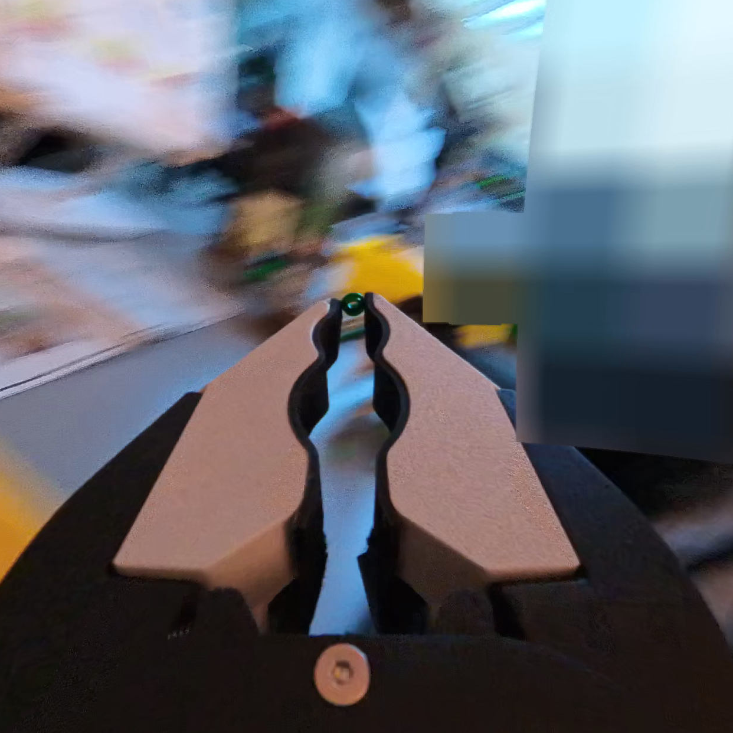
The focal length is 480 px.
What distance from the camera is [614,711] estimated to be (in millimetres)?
50

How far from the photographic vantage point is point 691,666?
57mm

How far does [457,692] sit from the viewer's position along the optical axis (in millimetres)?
51

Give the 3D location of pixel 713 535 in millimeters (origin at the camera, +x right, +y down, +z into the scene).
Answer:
(256, 123, 365)

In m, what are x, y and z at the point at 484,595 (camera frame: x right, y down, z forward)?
(0.015, 0.030, 0.064)

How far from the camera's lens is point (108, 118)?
0.51 meters

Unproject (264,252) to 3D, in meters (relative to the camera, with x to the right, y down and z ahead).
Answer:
(-0.164, -0.183, 0.740)

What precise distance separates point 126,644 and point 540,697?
4.7 centimetres

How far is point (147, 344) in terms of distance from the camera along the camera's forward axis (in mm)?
423

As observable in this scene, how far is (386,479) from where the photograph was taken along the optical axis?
78 mm

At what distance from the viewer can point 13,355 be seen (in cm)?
32.8

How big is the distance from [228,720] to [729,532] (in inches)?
16.41

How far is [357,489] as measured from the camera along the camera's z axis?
38.7 centimetres

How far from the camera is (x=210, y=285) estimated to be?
24.38 inches
